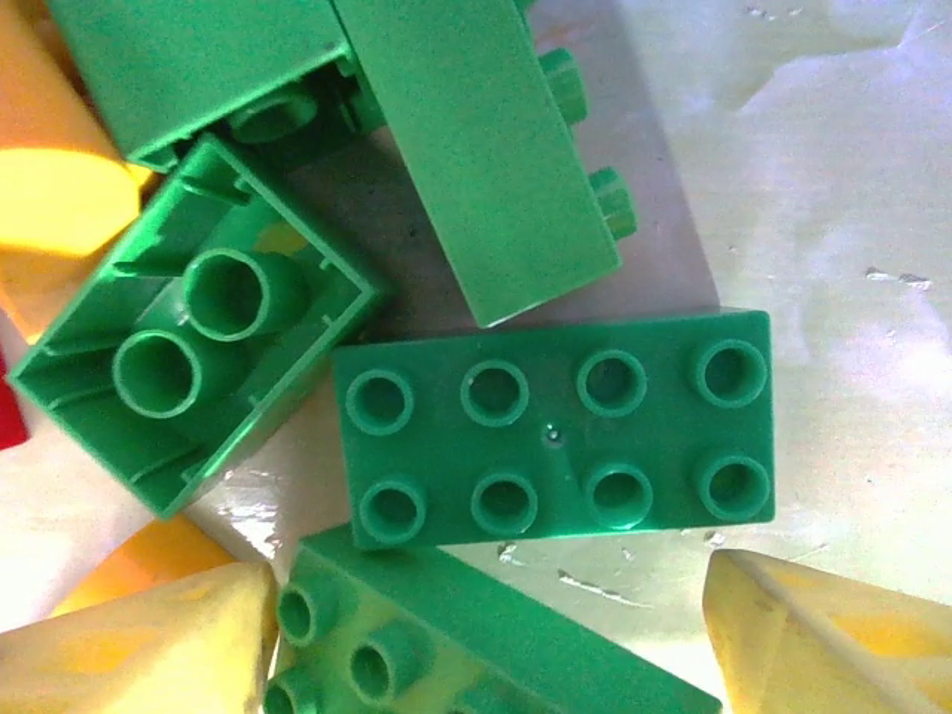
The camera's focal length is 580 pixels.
Q: From the camera's view, which side of the green lego at (576, 430) should you push, left or right, to slide it away from the small green brick at (216, 350)?
A: left
Q: A point further along the ray from the small green brick at (216, 350) past the green lego at (576, 430) lies on which side of the green lego at (576, 430), right or left?
A: right
